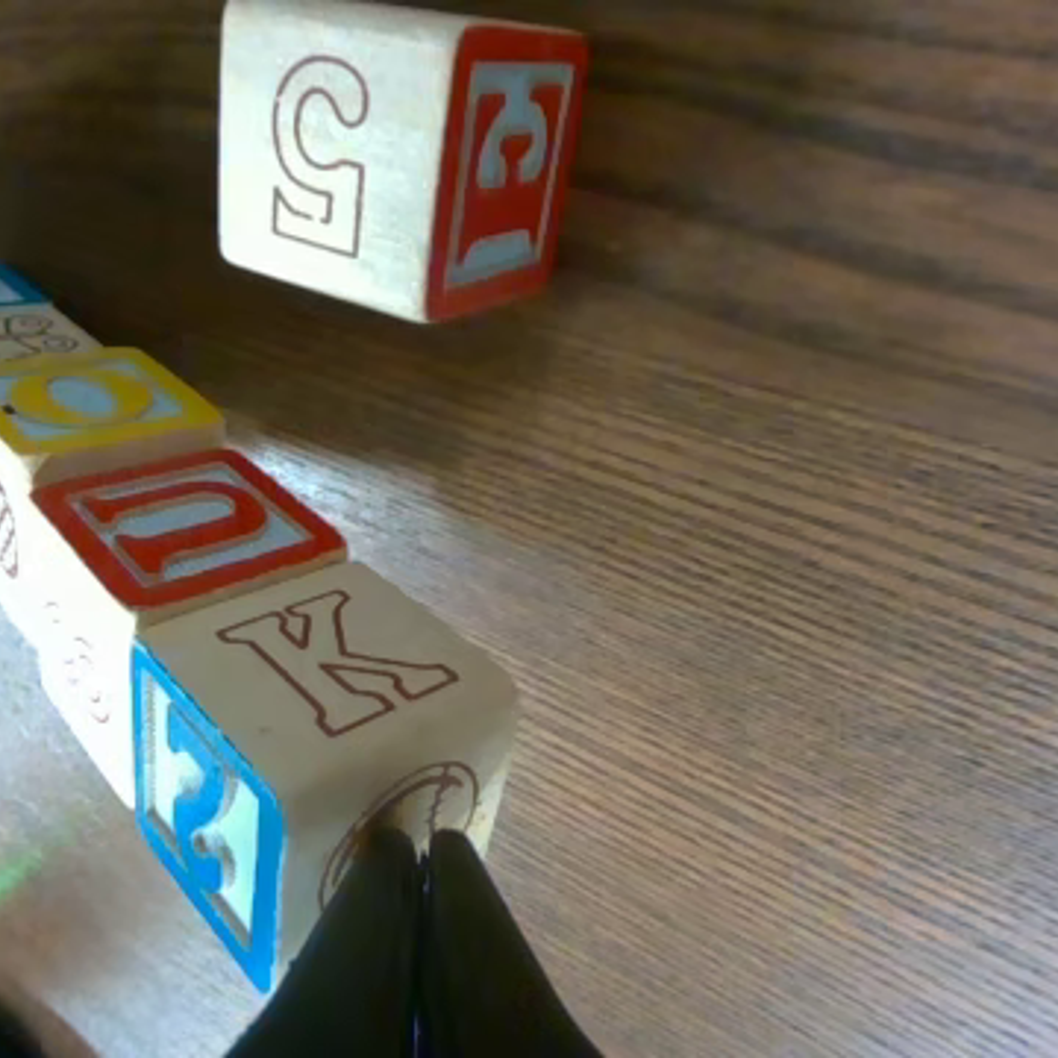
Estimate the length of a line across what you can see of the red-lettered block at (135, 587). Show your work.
Physical span ≈ 3.9 cm
Edges: (48, 688), (245, 461)
Span in the image = √((245 - 48)² + (688 - 461)²) = 301 px
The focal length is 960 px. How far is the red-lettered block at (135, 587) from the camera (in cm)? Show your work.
Distance = focal length · physical span / span in the image = 960 · 3.9 / 301 = 12.4 cm
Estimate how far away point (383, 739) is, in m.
0.090
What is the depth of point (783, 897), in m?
0.139
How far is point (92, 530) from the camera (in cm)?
11.3
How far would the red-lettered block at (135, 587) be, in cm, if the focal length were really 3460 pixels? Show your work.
Distance = focal length · physical span / span in the image = 3460 · 3.9 / 301 = 44.8 cm
